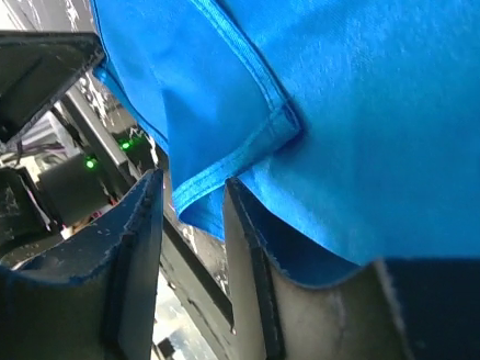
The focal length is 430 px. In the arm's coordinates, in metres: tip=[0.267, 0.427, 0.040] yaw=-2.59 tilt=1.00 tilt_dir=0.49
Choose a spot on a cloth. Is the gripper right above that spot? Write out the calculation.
Cloth: pixel (319, 24)
Where the gripper would land: (229, 159)
Gap right in the picture ≈ 0.021 m
Gap up in the picture ≈ 0.066 m
Picture right, in the arm's axes = (cos(yaw), sin(yaw)) = (cos(-2.59), sin(-2.59)) = (-0.852, -0.524)
Picture up, in the arm's axes = (-sin(yaw), cos(yaw)) = (0.524, -0.852)
Move = gap right × picture right + gap up × picture up = 0.021 × (-0.852, -0.524) + 0.066 × (0.524, -0.852) = (0.017, -0.067) m
Goal = tip + move = (0.267, 0.427) + (0.017, -0.067) = (0.284, 0.360) m
Distance to move = √(0.017² + (-0.067)²) = 0.069 m
Lined up (within 0.02 m)? 0.069 ≥ 0.02, so no
